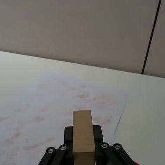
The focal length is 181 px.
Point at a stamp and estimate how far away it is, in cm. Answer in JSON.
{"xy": [83, 133], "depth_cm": 15.8}
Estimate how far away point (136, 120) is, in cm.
31.3
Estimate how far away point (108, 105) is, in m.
0.343
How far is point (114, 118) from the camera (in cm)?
31.3
